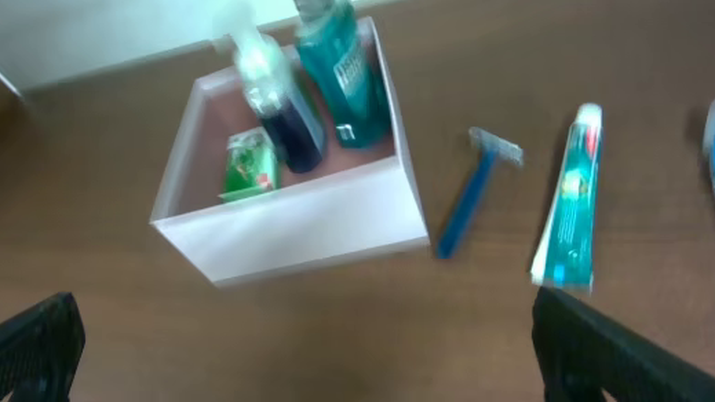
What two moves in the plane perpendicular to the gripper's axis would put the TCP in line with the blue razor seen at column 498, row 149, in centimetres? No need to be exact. right 17 cm, down 8 cm
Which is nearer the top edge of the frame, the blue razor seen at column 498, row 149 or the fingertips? the blue razor seen at column 498, row 149
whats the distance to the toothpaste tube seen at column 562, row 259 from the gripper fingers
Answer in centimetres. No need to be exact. 26 cm
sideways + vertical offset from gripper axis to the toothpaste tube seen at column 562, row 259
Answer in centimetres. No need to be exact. right 17 cm, down 11 cm
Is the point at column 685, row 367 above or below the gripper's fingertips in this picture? below
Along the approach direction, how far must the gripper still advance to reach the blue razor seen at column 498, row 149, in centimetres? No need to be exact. 27 cm
